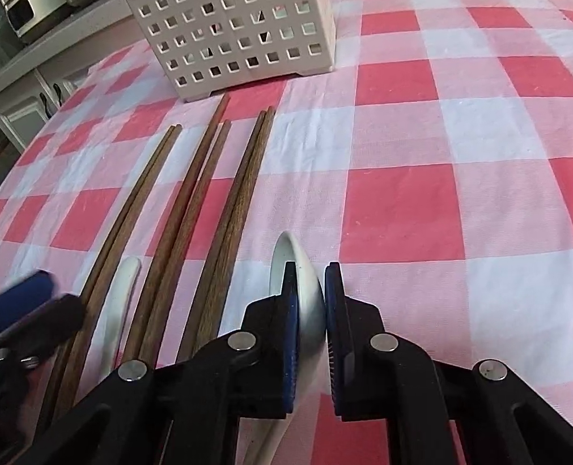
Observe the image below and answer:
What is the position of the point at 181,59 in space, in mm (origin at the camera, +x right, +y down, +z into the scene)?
(-89, -139, 253)

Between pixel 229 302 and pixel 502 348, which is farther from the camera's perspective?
pixel 229 302

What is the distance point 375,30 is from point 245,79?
0.435 ft

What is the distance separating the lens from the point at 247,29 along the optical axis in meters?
0.226

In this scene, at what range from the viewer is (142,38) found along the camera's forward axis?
0.513 m

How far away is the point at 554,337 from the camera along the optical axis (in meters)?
0.103

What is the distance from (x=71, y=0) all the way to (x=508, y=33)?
955mm

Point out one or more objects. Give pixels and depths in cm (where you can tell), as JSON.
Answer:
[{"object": "large white spoon", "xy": [301, 297]}, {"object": "small white spoon", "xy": [122, 297], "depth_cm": 18.1}, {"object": "red-and-white plastic tablecloth", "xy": [507, 166], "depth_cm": 15.4}, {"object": "white slotted utensil basket", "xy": [226, 21], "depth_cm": 22.1}]

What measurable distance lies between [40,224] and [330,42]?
0.965 ft

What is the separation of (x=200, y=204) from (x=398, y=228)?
114 mm

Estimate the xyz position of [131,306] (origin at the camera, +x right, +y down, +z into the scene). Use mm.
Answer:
(-85, 42, 176)

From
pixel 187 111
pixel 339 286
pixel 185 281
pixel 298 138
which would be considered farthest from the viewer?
pixel 187 111

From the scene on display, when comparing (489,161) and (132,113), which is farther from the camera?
(132,113)

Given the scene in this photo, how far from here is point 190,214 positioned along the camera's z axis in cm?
20.0

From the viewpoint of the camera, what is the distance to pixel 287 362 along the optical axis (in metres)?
0.078

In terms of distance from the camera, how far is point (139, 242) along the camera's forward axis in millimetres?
203

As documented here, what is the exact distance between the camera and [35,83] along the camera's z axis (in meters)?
0.629

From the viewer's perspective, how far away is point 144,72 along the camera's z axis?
0.391 metres
